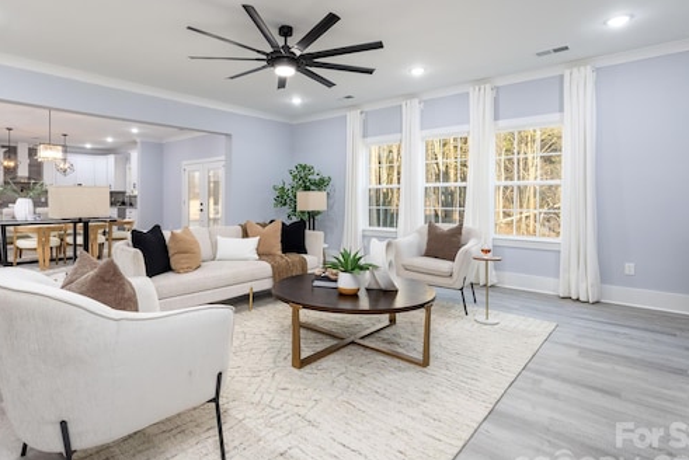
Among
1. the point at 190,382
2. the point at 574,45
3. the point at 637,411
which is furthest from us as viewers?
the point at 574,45

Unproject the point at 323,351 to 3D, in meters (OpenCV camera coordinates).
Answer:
(-0.17, 0.87, 2.81)

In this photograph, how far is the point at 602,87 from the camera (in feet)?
14.5

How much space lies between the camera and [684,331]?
12.0 feet

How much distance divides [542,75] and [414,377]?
4.08 metres

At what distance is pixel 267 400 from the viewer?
2234 millimetres

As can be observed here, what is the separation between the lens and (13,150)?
904cm

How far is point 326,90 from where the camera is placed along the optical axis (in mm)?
5409

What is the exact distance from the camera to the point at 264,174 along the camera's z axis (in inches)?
268

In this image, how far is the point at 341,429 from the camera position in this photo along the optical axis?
200 centimetres

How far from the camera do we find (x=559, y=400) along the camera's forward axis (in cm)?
240

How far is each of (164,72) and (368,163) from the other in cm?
344

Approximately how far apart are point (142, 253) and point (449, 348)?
9.11 ft

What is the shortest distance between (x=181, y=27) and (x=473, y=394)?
3.72 metres

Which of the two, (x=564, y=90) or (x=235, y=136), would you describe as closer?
(x=564, y=90)

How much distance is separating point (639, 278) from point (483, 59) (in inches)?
114

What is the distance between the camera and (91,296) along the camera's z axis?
1.57 m

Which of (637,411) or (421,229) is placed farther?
(421,229)

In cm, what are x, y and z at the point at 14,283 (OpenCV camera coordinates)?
(-116, 19, 125)

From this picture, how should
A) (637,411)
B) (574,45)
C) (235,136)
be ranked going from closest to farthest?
(637,411) < (574,45) < (235,136)

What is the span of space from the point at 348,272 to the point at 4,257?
654 centimetres

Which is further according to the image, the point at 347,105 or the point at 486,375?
the point at 347,105

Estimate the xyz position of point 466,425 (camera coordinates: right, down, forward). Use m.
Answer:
(0.61, 1.00, 2.09)
